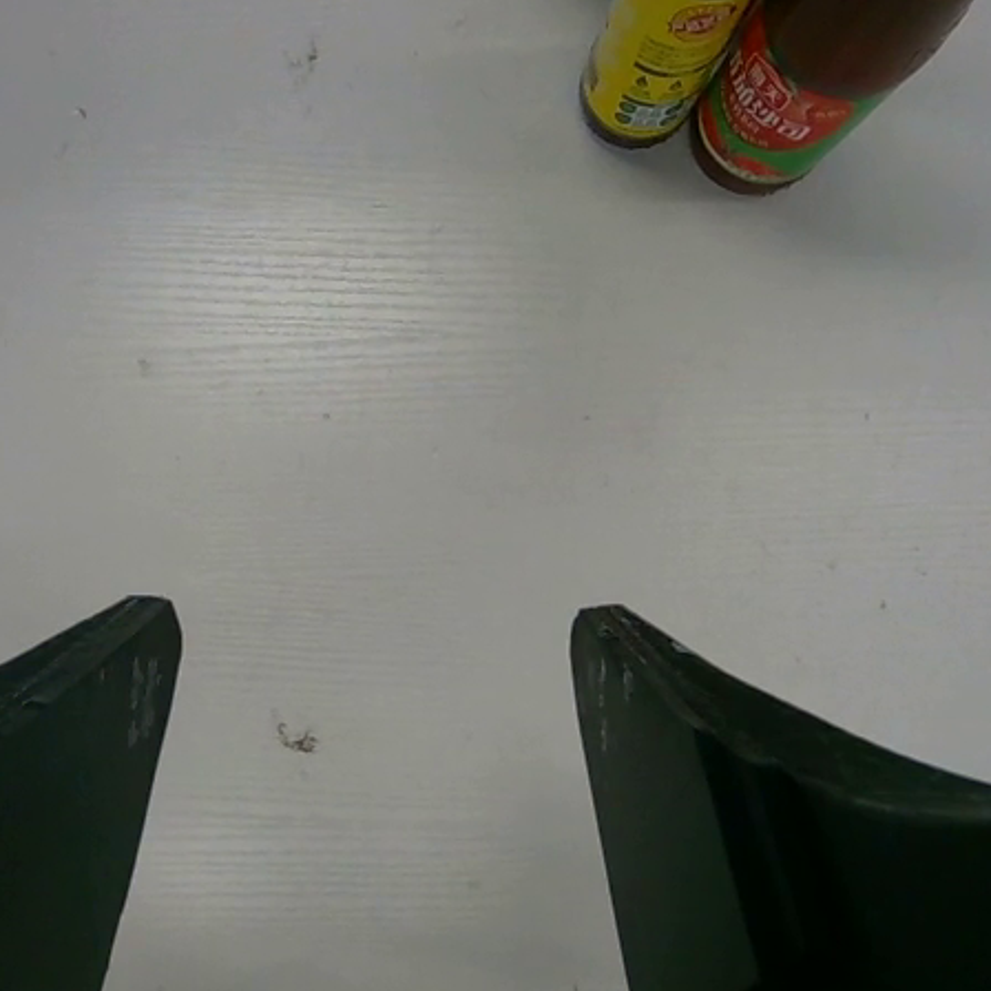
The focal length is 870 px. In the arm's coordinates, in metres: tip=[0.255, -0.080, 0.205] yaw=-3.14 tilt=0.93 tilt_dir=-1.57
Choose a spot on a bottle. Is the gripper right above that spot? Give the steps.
Bottle: pixel (655, 54)
Spot straight below the gripper: (387, 585)
Gap right in the image ≈ 0.085 m
Gap up in the image ≈ 0.172 m
Image right, in the arm's axes = (cos(yaw), sin(yaw)) = (cos(-3.14), sin(-3.14)) = (-1.000, -0.002)
Image up, in the arm's axes = (-sin(yaw), cos(yaw)) = (0.002, -1.000)
Move = gap right × image right + gap up × image up = 0.085 × (-1.000, -0.002) + 0.172 × (0.002, -1.000) = (-0.085, -0.172) m
Goal = tip + move = (0.255, -0.080) + (-0.085, -0.172) = (0.170, -0.252) m
Distance to move = √((-0.085)² + (-0.172)²) = 0.192 m
Lined up (within 0.02 m)? 0.192 ≥ 0.02, so no
